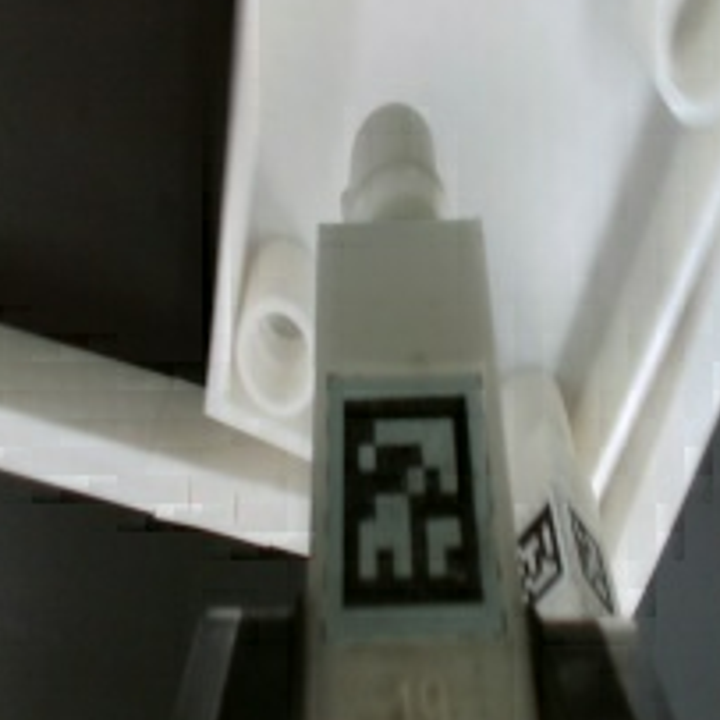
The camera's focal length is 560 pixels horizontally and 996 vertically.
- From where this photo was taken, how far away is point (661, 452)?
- 22.6 centimeters
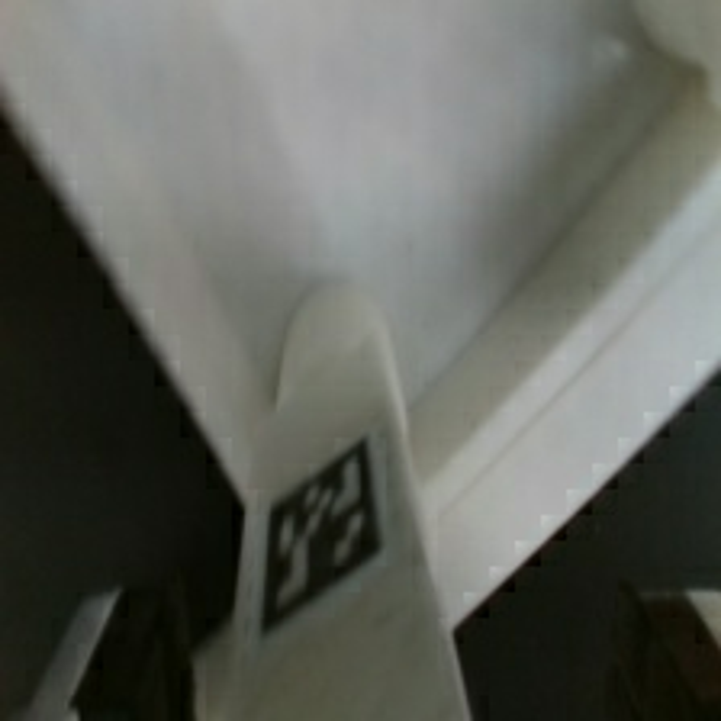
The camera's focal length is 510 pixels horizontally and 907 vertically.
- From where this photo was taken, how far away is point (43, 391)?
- 14.7 centimeters
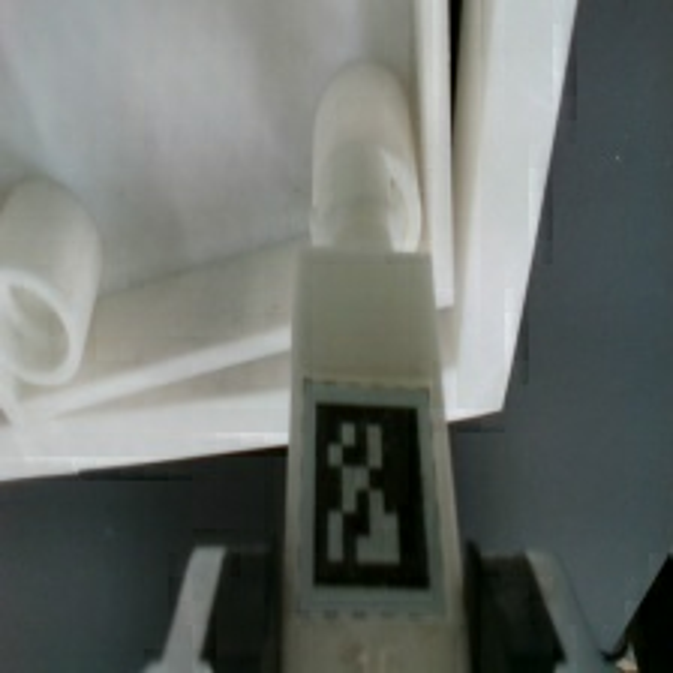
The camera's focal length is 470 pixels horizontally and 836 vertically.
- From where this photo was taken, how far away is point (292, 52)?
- 15.3 centimeters
